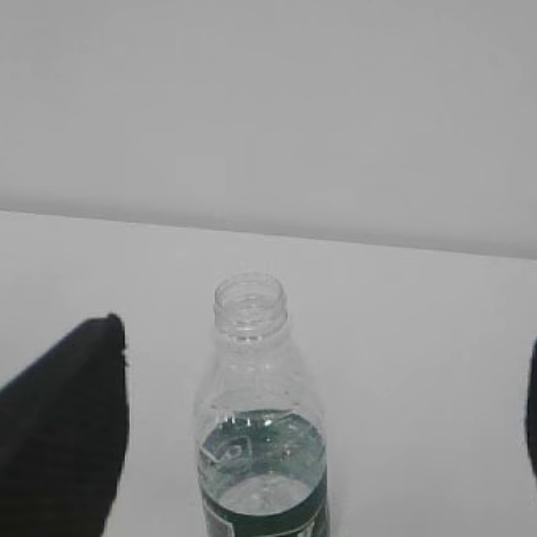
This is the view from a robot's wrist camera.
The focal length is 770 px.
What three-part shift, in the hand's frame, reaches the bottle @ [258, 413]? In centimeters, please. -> 2.5 cm left / 14.8 cm down / 15.5 cm forward.
